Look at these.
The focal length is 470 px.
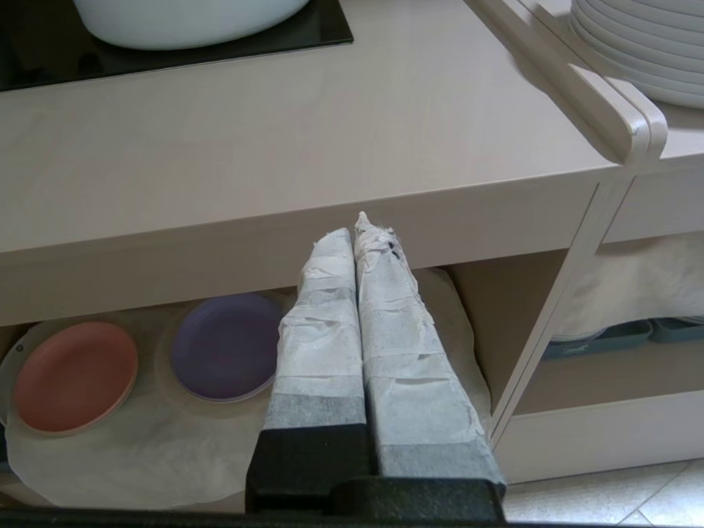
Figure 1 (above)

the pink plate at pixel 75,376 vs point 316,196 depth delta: 362 millimetres
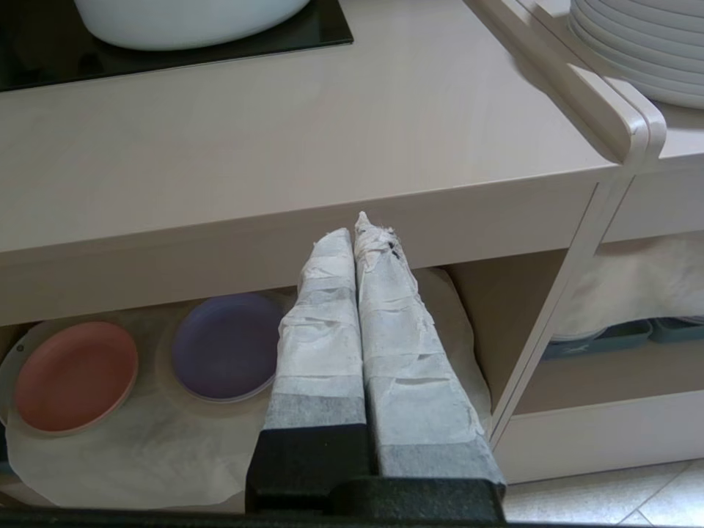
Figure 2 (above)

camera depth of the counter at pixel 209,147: 403 millimetres
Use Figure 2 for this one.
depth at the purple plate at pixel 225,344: 744 millimetres
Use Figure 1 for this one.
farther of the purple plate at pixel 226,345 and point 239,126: the purple plate at pixel 226,345
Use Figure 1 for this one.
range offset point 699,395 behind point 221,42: 256 millimetres
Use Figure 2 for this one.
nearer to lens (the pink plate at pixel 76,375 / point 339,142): point 339,142
